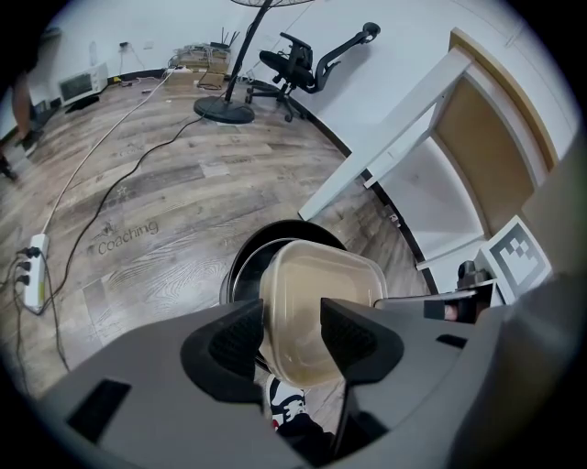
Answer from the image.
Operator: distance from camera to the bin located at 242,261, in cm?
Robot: I'd say 16.8 centimeters.
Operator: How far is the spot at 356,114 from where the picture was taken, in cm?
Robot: The depth is 114.8 centimeters.
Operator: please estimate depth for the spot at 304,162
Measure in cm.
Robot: Its depth is about 86.4 centimeters.
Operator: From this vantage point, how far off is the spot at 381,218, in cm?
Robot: 110.6 centimeters, roughly.
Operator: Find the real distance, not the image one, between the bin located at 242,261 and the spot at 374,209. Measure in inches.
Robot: Straight line: 48.8 inches.
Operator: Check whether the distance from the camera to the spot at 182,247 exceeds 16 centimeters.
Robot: Yes
